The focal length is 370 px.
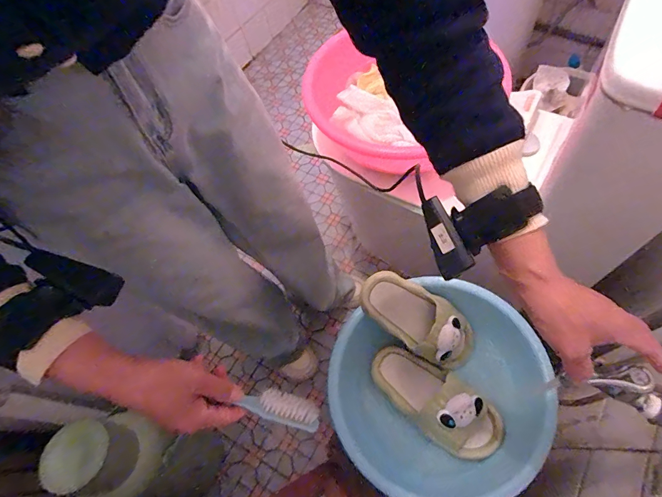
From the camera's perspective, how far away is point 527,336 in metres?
0.572

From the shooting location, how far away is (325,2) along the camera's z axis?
1.684 m

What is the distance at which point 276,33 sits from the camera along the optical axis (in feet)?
5.308

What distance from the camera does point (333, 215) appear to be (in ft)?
4.004

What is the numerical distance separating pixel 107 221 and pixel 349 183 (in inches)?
33.96

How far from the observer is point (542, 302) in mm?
268

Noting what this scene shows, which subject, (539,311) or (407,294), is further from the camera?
(407,294)

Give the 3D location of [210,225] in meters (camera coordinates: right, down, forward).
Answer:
(-0.192, -0.038, 0.627)

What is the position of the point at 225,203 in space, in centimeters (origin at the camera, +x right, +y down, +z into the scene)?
(-16.3, -7.1, 60.7)

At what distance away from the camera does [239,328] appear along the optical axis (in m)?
0.798

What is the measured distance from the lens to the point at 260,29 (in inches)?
62.88

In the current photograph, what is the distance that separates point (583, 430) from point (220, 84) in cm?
79.1

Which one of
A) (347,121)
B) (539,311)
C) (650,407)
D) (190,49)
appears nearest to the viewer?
(539,311)

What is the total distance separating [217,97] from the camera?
47.8cm

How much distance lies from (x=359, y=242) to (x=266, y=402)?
829 millimetres

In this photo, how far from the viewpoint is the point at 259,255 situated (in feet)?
2.477

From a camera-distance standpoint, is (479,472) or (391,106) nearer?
(479,472)

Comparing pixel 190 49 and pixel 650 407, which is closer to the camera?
pixel 650 407

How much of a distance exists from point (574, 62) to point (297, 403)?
3.922 feet

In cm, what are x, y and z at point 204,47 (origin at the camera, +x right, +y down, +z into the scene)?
(-14.5, -23.2, 44.7)

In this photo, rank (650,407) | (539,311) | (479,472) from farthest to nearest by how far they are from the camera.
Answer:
(479,472)
(650,407)
(539,311)

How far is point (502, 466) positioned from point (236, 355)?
53.4 centimetres

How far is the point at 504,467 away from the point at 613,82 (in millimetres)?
568
